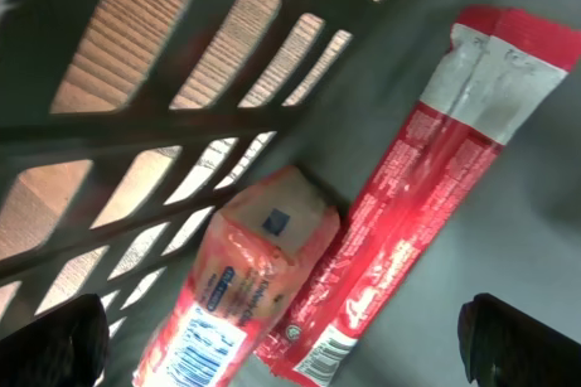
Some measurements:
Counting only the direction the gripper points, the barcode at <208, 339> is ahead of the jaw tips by 0.4 inches.
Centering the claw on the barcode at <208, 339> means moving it 0.8 inches left and 0.8 inches down.
